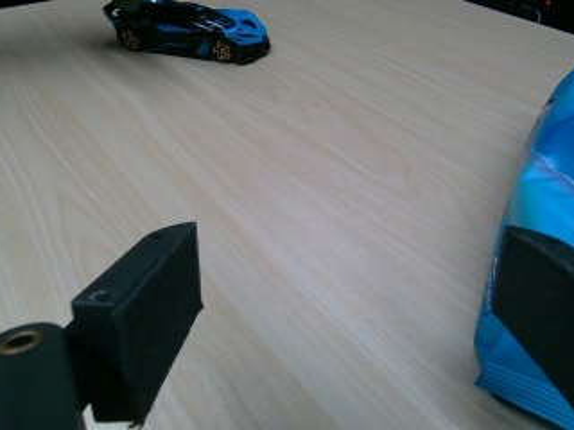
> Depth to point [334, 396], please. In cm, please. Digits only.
15.1
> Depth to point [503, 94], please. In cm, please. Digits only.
32.4
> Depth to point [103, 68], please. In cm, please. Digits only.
35.1
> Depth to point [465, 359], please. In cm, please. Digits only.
16.1
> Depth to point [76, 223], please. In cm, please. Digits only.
21.8
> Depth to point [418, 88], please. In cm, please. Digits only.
32.8
